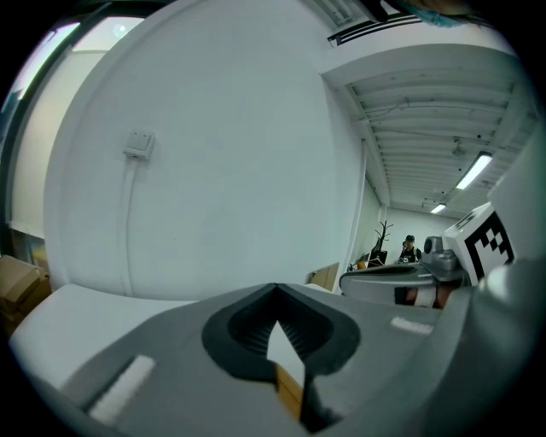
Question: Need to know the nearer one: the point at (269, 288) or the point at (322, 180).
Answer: the point at (269, 288)

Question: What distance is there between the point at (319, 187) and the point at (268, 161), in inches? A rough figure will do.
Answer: 18in

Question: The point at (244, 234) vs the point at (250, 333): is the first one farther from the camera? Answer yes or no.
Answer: yes

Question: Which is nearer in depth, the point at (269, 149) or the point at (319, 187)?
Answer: the point at (269, 149)

